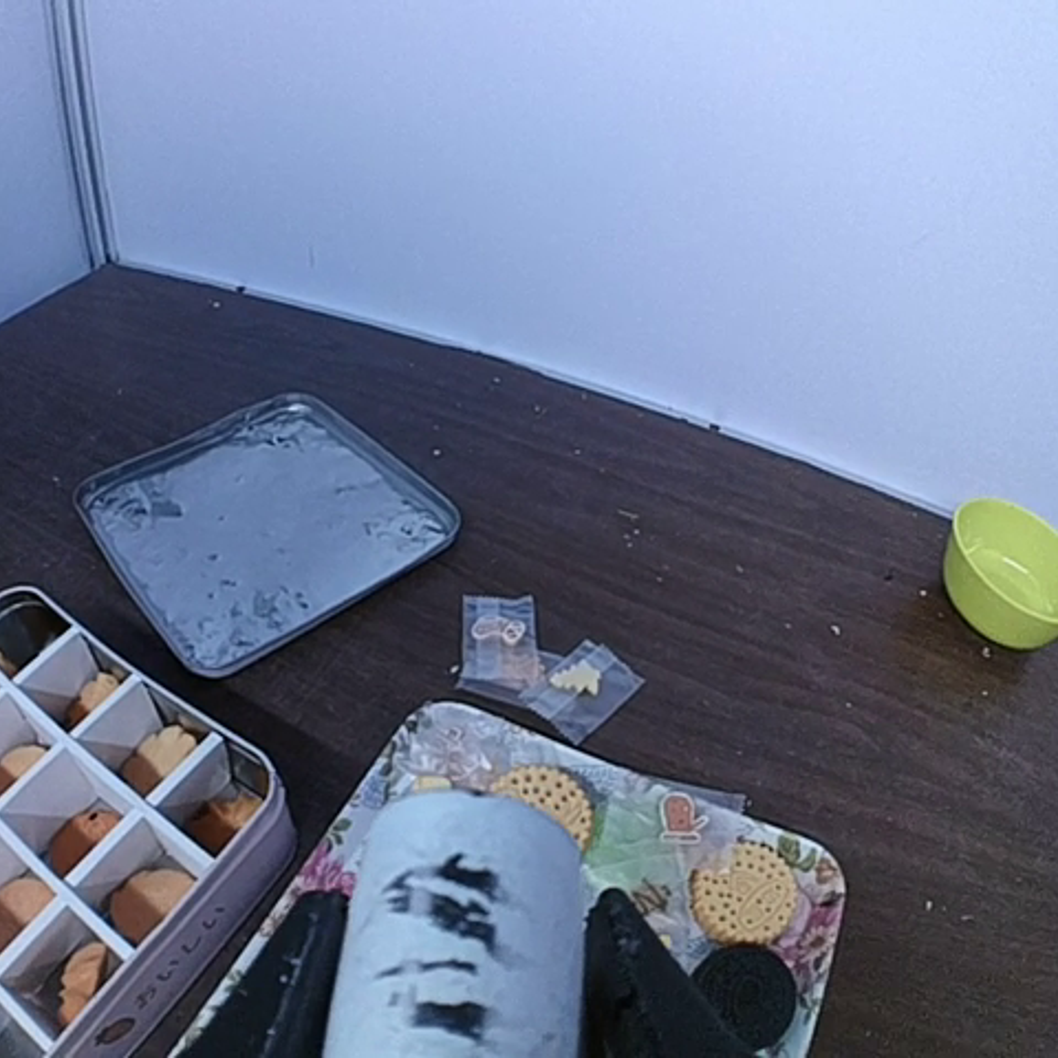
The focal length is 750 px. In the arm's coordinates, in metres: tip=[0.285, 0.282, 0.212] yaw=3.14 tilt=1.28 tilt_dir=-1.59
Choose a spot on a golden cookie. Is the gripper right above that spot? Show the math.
Golden cookie: at (746, 902)
Where the gripper would land: (463, 924)
Gap right in the image ≈ 0.124 m
Gap up in the image ≈ 0.065 m
Image right, in the arm's axes = (cos(yaw), sin(yaw)) = (cos(3.14), sin(3.14)) = (-1.000, 0.002)
Image up, in the arm's axes = (-sin(yaw), cos(yaw)) = (-0.002, -1.000)
Move = gap right × image right + gap up × image up = 0.124 × (-1.000, 0.002) + 0.065 × (-0.002, -1.000) = (-0.124, -0.065) m
Target = tip + move = (0.285, 0.282) + (-0.124, -0.065) = (0.161, 0.217) m
Length of the move = √((-0.124)² + (-0.065)²) = 0.140 m
Lined up (within 0.02 m)? 0.140 ≥ 0.02, so no
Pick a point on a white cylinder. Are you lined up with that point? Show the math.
White cylinder: at (463, 942)
Where the gripper would land: (463, 924)
Gap right in the image ≈ -0.001 m
Gap up in the image ≈ -0.013 m
Image right, in the arm's axes = (cos(yaw), sin(yaw)) = (cos(3.14), sin(3.14)) = (-1.000, 0.002)
Image up, in the arm's axes = (-sin(yaw), cos(yaw)) = (-0.002, -1.000)
Move = gap right × image right + gap up × image up = -0.001 × (-1.000, 0.002) + (-0.013) × (-0.002, -1.000) = (0.001, 0.013) m
Target = tip + move = (0.285, 0.282) + (0.001, 0.013) = (0.286, 0.295) m
Length of the move = √(0.001² + 0.013²) = 0.013 m
Lined up (within 0.02 m)? 0.013 < 0.02, so yes
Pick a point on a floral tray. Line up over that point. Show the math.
Floral tray: at (657, 832)
Where the gripper would land: (463, 924)
Gap right in the image ≈ 0.090 m
Gap up in the image ≈ 0.100 m
Image right, in the arm's axes = (cos(yaw), sin(yaw)) = (cos(3.14), sin(3.14)) = (-1.000, 0.002)
Image up, in the arm's axes = (-sin(yaw), cos(yaw)) = (-0.002, -1.000)
Move = gap right × image right + gap up × image up = 0.090 × (-1.000, 0.002) + 0.100 × (-0.002, -1.000) = (-0.090, -0.100) m
Target = tip + move = (0.285, 0.282) + (-0.090, -0.100) = (0.195, 0.182) m
Length of the move = √((-0.090)² + (-0.100)²) = 0.135 m
Lined up already (within 0.02 m)? 0.135 ≥ 0.02, so no
